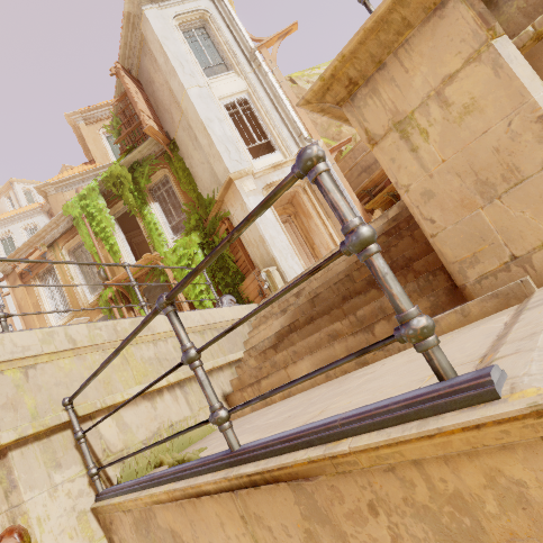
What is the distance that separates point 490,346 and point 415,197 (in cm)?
176

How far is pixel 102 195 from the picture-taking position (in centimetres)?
1617

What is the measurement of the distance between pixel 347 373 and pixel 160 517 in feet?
7.31

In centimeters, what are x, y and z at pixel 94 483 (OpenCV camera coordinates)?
(-166, 200, 311)

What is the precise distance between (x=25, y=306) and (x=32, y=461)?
17154mm

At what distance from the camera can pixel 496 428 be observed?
100 cm

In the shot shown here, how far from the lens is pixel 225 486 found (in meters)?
1.79

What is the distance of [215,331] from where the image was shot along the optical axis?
6.23 metres

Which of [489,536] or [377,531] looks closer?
[489,536]

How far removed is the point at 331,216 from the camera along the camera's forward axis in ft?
41.5

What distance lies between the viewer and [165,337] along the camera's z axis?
514 cm

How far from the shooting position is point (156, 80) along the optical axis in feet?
49.5

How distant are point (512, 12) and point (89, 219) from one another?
1606 cm

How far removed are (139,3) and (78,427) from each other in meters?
16.2

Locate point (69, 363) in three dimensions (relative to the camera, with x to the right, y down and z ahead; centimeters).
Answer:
(-221, 101, 372)

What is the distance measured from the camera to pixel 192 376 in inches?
198

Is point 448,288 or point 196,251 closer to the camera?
point 448,288

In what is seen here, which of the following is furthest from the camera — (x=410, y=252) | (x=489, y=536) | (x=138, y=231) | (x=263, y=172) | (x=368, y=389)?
(x=138, y=231)

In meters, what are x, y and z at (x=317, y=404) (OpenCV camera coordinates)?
(0.35, 1.03, 2.71)

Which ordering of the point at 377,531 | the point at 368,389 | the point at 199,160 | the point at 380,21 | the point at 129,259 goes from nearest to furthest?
1. the point at 377,531
2. the point at 368,389
3. the point at 380,21
4. the point at 199,160
5. the point at 129,259

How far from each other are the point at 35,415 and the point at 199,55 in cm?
1499

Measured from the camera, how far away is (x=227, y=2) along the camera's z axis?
14699 millimetres

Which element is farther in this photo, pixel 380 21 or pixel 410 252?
pixel 410 252
